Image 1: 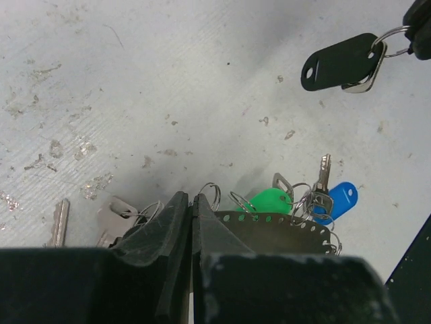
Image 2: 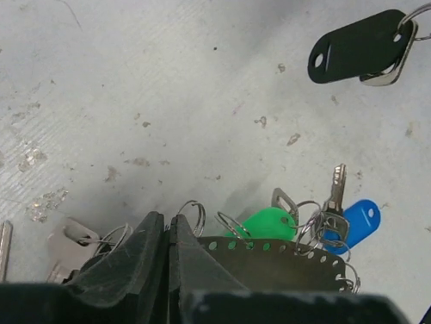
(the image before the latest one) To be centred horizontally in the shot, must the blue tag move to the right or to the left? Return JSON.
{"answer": "left"}

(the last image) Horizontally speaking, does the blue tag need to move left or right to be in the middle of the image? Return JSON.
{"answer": "left"}

